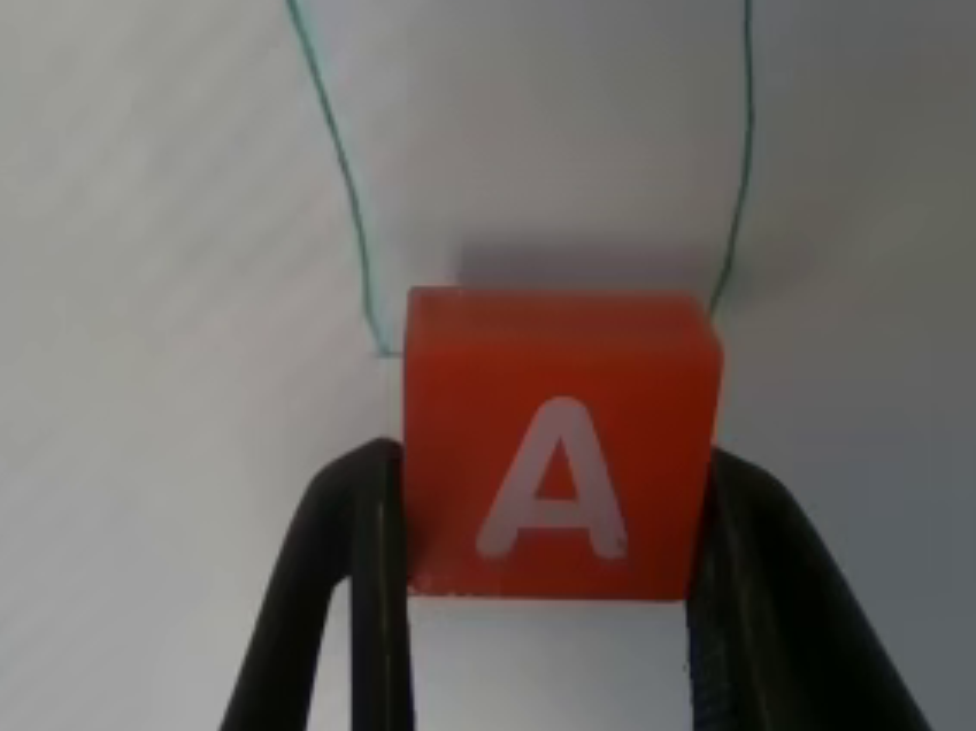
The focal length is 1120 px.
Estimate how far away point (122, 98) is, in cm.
12.3
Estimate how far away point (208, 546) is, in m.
0.157
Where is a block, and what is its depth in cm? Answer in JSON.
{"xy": [556, 381], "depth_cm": 11.0}
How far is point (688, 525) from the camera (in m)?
0.116
